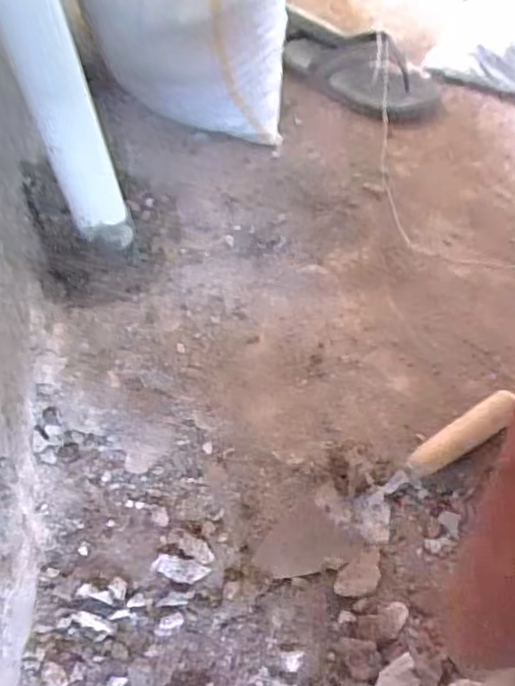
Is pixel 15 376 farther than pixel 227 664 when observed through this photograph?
Yes

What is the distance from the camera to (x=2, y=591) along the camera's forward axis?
0.454m

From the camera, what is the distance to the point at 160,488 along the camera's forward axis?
59.1 cm

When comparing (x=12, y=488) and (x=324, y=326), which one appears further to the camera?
(x=324, y=326)

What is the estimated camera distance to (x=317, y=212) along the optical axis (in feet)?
2.669

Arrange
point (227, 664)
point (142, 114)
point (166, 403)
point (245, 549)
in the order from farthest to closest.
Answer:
point (142, 114) → point (166, 403) → point (245, 549) → point (227, 664)

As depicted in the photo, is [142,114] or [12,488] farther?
[142,114]

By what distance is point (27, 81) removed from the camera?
0.576 m

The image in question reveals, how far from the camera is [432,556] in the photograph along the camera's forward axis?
21.89 inches

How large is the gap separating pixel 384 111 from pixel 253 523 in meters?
0.624

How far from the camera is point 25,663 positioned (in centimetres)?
46.9

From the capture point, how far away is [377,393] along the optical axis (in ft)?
2.127

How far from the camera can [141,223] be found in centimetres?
77.6

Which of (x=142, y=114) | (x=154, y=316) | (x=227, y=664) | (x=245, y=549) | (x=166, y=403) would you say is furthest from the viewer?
(x=142, y=114)

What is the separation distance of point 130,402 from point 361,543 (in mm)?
275

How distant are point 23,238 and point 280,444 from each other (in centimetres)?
33.7

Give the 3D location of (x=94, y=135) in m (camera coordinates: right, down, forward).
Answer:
(-0.164, -0.207, 0.641)

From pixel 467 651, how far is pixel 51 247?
57.0cm

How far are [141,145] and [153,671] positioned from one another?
64.8 centimetres

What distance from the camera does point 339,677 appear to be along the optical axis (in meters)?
0.490

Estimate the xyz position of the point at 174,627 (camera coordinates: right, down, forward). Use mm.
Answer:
(-73, 249, 505)

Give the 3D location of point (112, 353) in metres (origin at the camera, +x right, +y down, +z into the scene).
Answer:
(-0.156, 0.013, 0.655)

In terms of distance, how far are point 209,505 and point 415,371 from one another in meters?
0.271
